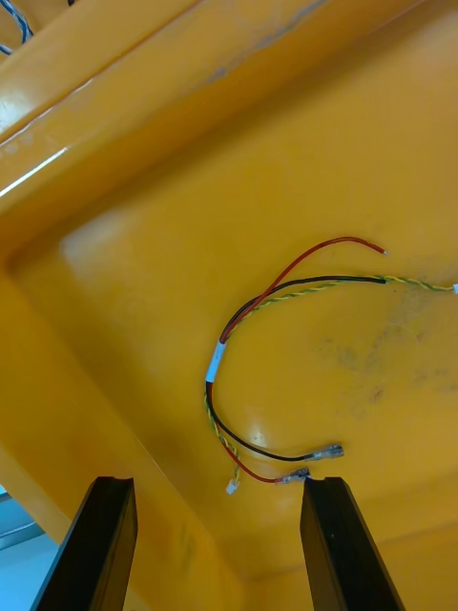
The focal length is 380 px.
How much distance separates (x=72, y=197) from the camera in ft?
0.479

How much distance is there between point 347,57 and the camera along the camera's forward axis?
0.145 metres

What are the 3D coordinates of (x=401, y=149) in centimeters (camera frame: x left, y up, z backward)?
(-7.5, 6.5, -15.6)

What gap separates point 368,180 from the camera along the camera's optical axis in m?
0.162

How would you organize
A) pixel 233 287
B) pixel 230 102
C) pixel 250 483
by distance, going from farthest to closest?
1. pixel 250 483
2. pixel 233 287
3. pixel 230 102

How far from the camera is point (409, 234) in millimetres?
168

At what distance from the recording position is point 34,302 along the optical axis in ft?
0.642

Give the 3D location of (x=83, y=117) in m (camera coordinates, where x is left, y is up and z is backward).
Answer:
(0.038, 0.052, -0.103)

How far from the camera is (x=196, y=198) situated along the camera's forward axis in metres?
0.170

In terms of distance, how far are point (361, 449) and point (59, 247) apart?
0.196 metres

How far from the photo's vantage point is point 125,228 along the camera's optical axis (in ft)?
0.584

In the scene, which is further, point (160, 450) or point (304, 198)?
point (160, 450)

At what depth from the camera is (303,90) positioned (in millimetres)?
151

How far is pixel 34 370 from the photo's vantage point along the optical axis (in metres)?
0.181

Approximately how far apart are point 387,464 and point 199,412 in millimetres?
113

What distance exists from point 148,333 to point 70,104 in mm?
118

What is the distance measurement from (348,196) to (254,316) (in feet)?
0.232

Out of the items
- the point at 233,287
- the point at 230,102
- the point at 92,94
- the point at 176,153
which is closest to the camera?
the point at 92,94

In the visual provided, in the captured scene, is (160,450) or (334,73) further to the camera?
(160,450)

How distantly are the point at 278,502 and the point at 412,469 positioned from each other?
0.083m

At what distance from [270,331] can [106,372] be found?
93mm

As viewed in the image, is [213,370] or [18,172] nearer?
[18,172]

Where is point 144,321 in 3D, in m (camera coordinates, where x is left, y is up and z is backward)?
(0.039, -0.008, -0.195)
